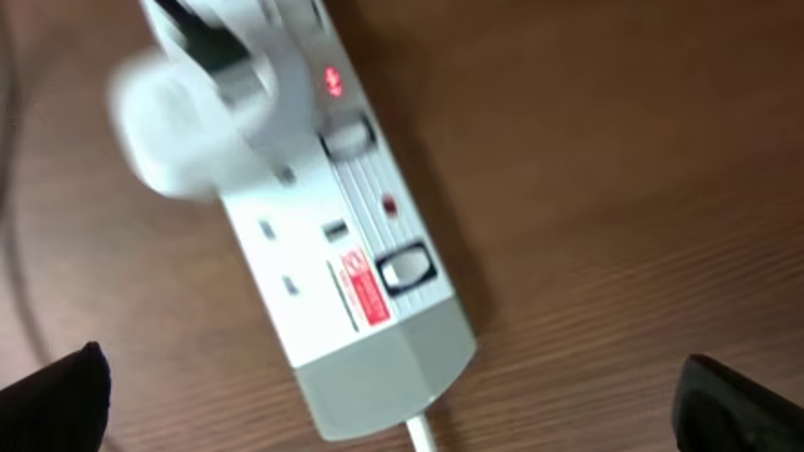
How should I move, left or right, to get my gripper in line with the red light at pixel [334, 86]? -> left
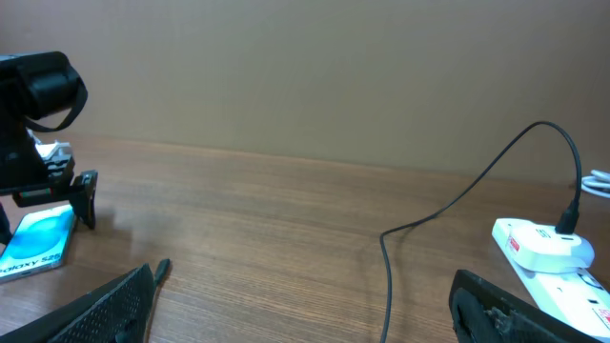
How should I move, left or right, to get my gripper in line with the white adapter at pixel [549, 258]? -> right
